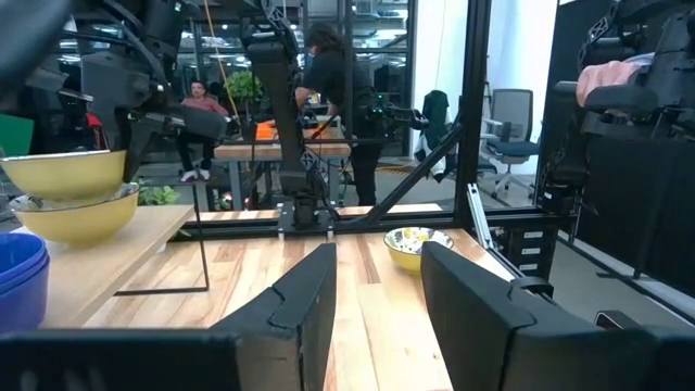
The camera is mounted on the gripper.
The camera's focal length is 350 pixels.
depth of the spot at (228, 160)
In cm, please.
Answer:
209.9 cm
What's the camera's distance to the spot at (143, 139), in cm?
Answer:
38.2 cm
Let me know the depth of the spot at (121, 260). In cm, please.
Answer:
37.4 cm
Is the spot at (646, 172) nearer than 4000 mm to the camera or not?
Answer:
Yes
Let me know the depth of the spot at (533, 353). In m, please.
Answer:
0.054 m
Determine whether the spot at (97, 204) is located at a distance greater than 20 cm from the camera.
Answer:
Yes
